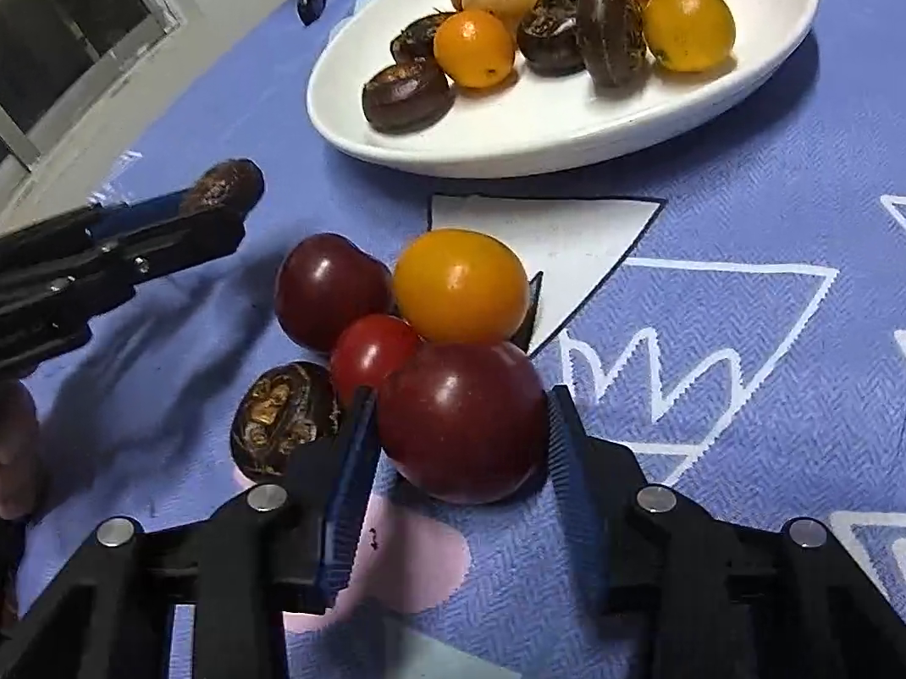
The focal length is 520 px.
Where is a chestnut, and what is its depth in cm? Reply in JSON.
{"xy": [278, 420], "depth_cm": 13.7}
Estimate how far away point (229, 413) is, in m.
0.174
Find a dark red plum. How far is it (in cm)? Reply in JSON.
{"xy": [464, 420], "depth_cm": 10.3}
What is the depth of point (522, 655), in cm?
9.3
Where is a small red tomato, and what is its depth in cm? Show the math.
Pixel: (371, 353)
Opposite edges: (333, 387), (403, 321)
Apparent size = sqrt((403 - 333)**2 + (387 - 321)**2) = 96 px
True size ~ 2.7 cm
Depth = focal length * true size / apparent size = 520 * 2.7 / 96 = 14.6 cm
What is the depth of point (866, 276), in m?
0.115
